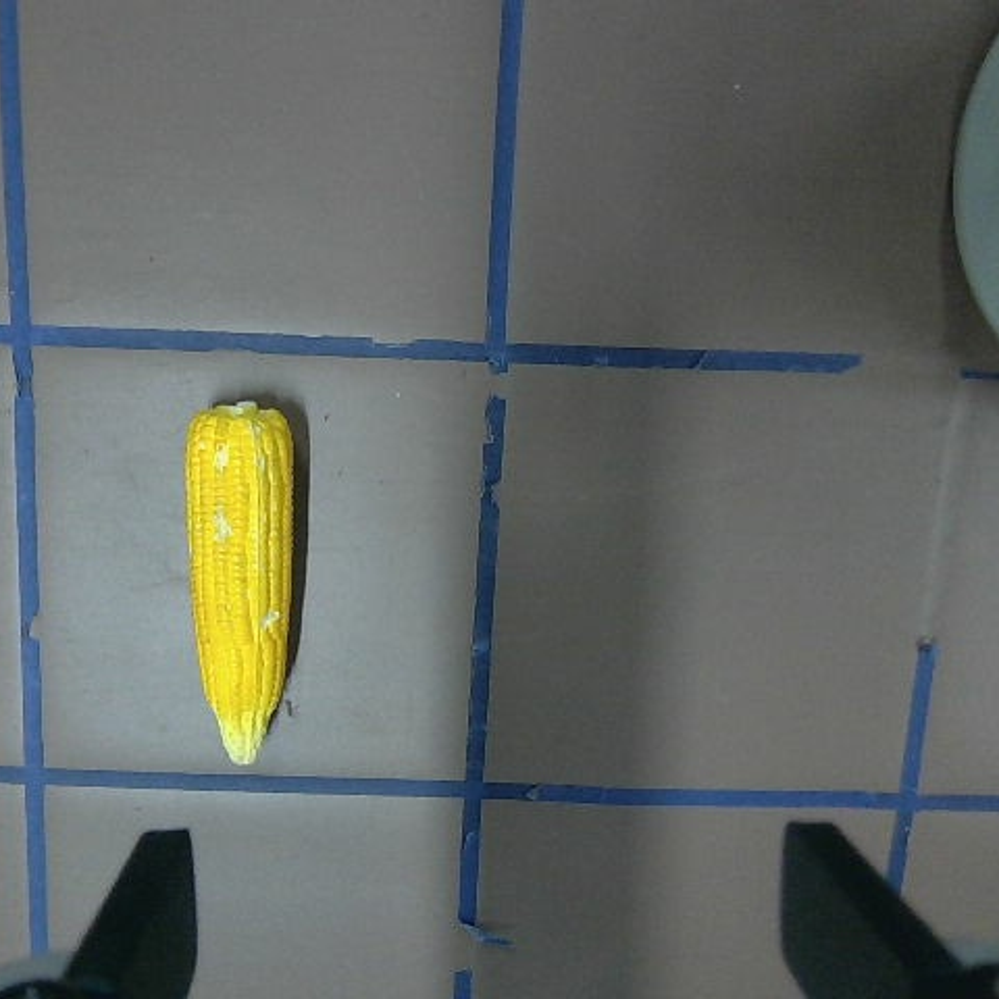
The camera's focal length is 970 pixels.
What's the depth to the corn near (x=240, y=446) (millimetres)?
445 mm
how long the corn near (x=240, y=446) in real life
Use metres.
0.182 m
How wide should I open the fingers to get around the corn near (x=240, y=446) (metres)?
0.046 m
